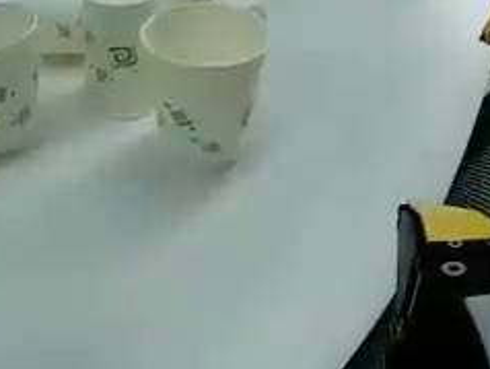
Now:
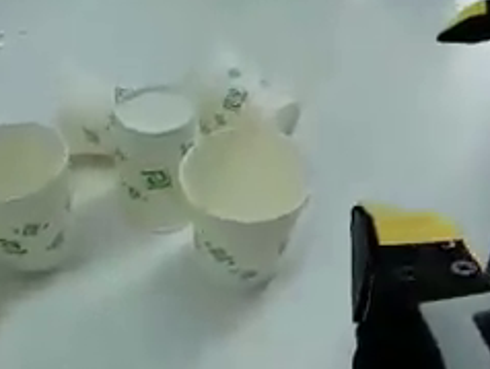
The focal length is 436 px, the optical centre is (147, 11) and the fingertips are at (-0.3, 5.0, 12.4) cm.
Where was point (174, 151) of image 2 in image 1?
[139, 26]
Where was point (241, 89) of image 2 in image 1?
out of view
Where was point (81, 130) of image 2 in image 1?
[54, 26]
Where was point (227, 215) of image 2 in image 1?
[184, 62]
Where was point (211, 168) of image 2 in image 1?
[171, 26]
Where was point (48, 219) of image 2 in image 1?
[15, 87]
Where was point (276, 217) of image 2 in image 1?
[233, 65]
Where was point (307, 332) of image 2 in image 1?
[274, 211]
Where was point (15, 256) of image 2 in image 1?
out of view
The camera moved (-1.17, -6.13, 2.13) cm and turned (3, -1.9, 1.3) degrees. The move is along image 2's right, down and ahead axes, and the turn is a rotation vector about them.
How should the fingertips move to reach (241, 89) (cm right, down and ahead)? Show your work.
Same point in image 1: out of view, so can't triangulate
Depth: about 33.1 cm
Right of the camera: about 7.4 cm
Down from the camera: about 6.1 cm
From the fingertips = (right, down, depth) - fingertips = (7.4, 6.1, 33.1) - (-0.3, 5.0, 12.4) = (7.7, 1.1, 20.7) cm
Would the fingertips close on that exact spot? no
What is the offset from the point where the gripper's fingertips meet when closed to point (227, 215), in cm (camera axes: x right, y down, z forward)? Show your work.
Same point in image 1: (184, 62)
Lens distortion: too large to triangulate
Depth: about 19.5 cm
Right of the camera: about 4.0 cm
Down from the camera: about 10.0 cm
From the fingertips = (right, down, depth) - fingertips = (4.0, 10.0, 19.5) - (-0.3, 5.0, 12.4) = (4.3, 5.0, 7.1) cm
Would the fingertips close on that exact spot? no
